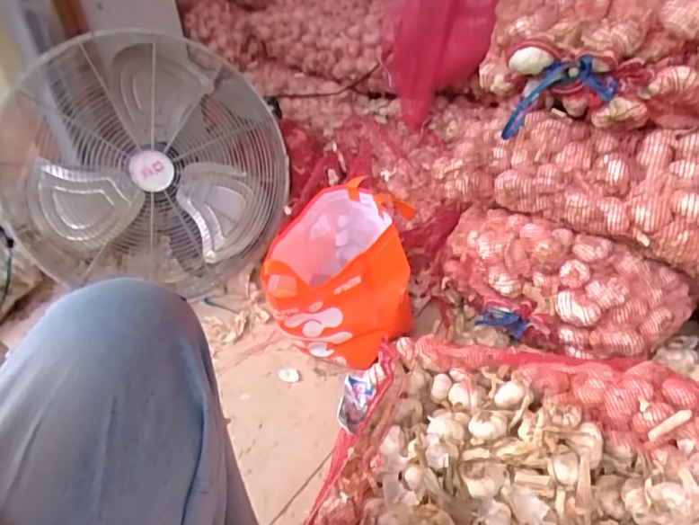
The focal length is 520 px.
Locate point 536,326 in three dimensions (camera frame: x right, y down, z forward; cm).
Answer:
(29.8, 10.2, 82.7)

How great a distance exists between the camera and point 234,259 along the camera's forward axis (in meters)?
1.152

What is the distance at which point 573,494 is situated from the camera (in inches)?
23.69

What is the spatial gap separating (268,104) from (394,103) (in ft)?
0.943

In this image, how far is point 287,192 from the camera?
1.151 meters

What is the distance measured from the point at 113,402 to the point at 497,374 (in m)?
0.551

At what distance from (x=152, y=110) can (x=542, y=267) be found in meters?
0.778

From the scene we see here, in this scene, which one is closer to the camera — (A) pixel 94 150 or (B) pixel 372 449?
(B) pixel 372 449

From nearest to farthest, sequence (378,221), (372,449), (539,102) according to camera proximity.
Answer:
(372,449)
(539,102)
(378,221)

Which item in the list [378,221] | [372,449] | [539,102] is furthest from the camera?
[378,221]

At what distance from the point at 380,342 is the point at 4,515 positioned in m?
0.619

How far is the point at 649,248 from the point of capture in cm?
72.9

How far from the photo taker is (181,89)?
1119mm

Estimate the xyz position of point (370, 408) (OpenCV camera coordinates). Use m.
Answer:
(0.029, 0.200, 0.711)

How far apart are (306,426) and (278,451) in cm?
6.2

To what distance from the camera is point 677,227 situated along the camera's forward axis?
67.1cm

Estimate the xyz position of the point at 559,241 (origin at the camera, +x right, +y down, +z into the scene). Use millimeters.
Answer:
(310, -31, 767)

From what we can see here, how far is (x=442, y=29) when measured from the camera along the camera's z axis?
967 millimetres

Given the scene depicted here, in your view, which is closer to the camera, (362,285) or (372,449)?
(372,449)

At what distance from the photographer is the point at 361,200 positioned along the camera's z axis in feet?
2.967

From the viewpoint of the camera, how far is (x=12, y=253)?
1.145 meters

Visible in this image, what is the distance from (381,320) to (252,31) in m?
0.900

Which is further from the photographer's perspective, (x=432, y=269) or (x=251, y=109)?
(x=251, y=109)
